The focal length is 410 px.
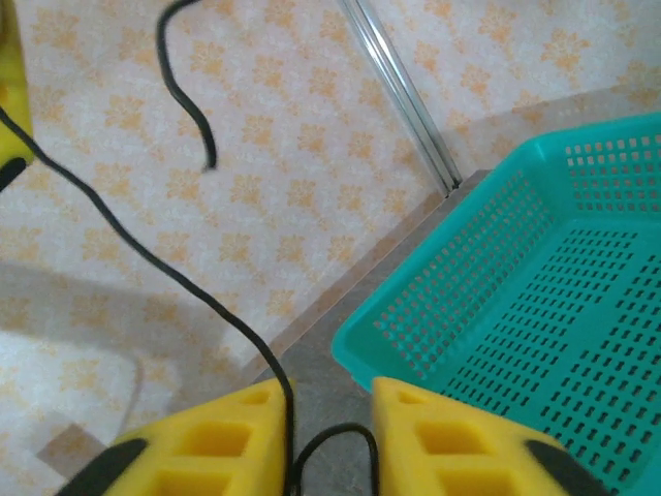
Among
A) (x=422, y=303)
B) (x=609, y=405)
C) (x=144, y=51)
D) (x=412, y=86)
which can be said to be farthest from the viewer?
(x=412, y=86)

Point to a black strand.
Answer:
(207, 300)

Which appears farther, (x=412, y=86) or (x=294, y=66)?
(x=412, y=86)

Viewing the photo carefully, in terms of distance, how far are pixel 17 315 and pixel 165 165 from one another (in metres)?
0.28

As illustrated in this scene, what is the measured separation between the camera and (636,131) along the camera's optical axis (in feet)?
1.22

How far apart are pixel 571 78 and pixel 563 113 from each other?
50 mm

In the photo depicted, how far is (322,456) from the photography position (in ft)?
1.35

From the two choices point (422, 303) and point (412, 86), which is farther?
point (412, 86)

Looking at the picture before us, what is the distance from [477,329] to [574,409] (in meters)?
0.12

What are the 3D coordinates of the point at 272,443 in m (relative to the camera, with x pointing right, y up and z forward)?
(-0.010, -0.032, 0.065)

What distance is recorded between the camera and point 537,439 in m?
0.06

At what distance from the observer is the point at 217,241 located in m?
0.63

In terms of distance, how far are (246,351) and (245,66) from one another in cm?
45.7

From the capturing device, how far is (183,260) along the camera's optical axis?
2.019ft

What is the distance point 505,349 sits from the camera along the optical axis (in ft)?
1.25

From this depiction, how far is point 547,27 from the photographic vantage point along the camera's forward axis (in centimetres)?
47.5

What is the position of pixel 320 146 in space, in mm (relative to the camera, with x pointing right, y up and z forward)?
(-24, 167, 688)

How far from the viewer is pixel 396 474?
0.187 feet
